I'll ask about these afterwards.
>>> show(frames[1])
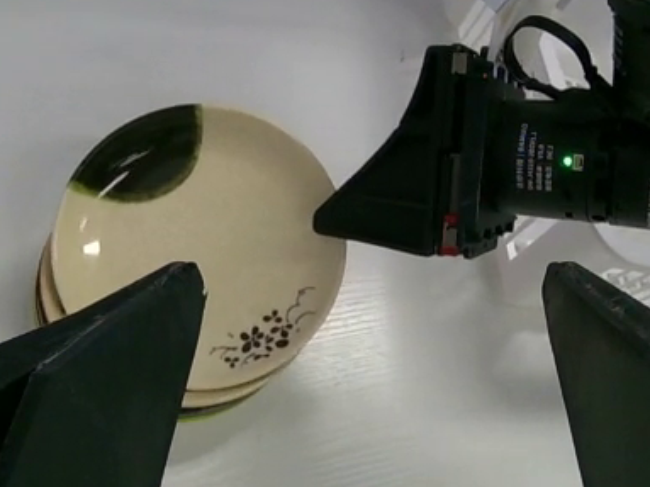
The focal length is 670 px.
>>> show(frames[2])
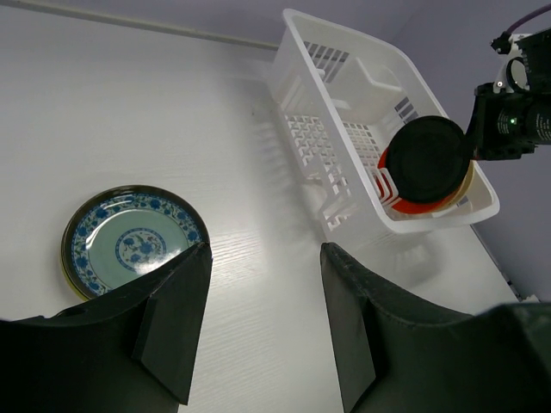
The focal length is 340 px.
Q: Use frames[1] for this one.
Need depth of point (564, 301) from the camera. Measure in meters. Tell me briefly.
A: 0.131 m or so.
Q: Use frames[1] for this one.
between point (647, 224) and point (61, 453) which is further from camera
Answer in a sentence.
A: I think point (647, 224).
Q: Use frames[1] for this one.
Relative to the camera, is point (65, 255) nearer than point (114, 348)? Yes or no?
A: no
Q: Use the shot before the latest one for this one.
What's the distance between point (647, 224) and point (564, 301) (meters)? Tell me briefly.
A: Around 0.159 m, point to point.
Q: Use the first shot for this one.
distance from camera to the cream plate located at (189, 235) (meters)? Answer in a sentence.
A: The camera is 0.377 m from the cream plate located at (189, 235).
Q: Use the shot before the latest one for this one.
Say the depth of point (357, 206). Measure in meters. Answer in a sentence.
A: It's roughly 0.342 m from the lens.
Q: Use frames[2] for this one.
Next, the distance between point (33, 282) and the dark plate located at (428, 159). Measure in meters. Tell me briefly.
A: About 0.561 m, straight-line.
